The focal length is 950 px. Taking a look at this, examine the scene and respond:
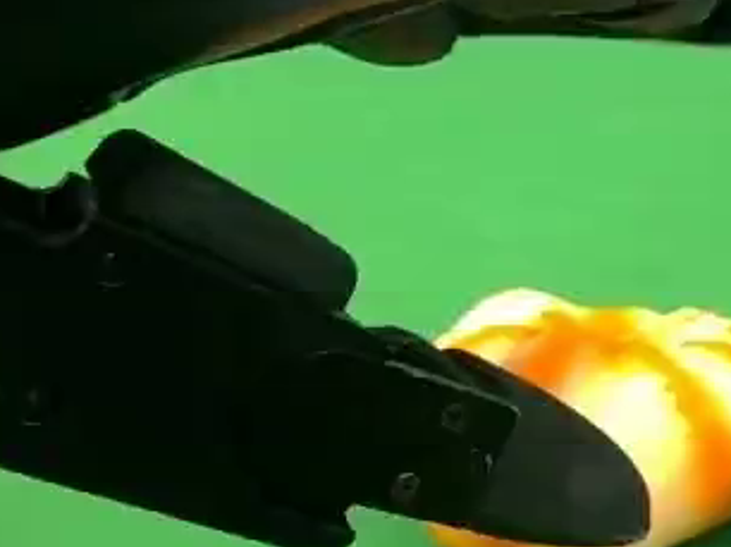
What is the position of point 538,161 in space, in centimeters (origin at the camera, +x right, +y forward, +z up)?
(8.1, 43.4, 5.3)

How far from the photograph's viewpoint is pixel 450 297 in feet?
1.169

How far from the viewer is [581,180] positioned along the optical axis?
406 mm

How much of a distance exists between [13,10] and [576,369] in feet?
0.596

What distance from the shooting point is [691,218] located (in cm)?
35.7

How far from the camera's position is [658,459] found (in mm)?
211

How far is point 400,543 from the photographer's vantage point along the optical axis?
10.34 inches

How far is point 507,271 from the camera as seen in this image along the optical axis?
0.362m

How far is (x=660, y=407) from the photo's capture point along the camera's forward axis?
8.50 inches

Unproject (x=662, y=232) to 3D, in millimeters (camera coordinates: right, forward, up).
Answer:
(115, 353, 15)

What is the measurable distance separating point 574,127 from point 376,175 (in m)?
0.100

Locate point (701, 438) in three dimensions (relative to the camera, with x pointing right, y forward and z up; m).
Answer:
(0.078, 0.214, -0.039)

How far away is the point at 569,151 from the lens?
0.432 metres

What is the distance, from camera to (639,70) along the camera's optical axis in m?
0.492
